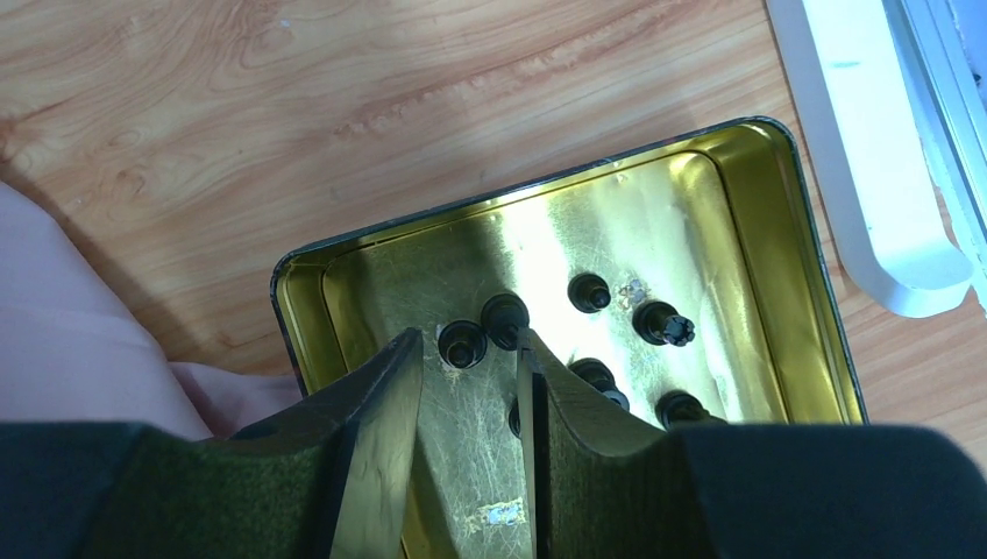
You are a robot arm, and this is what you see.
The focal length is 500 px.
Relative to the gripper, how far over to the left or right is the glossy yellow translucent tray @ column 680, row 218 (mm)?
84 millimetres right
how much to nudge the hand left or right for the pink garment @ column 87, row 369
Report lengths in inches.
5.3 inches left
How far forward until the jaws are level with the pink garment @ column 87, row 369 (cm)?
0.6 centimetres
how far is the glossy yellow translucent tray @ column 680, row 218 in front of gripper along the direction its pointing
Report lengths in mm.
69 millimetres
